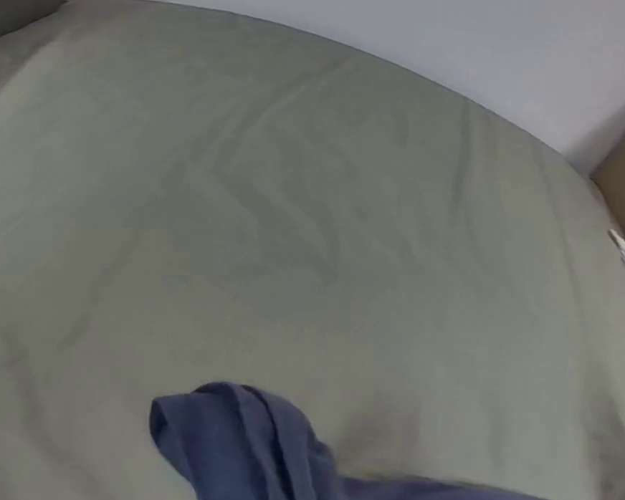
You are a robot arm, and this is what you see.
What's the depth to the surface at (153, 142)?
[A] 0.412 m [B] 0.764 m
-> [A] 0.412 m
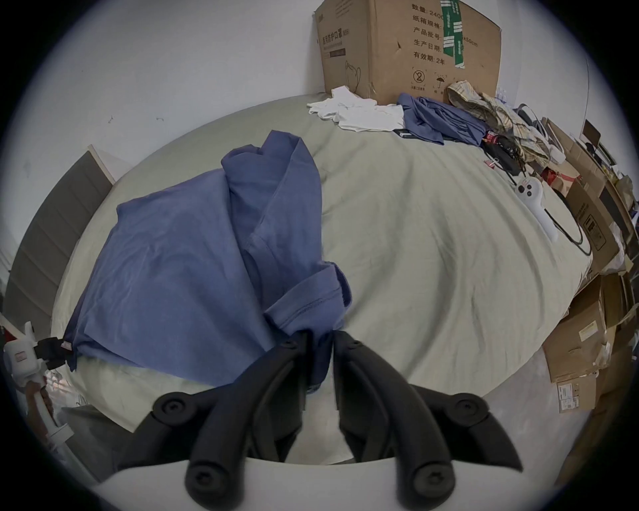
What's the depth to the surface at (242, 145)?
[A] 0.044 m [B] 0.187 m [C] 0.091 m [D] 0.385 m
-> [D] 0.385 m
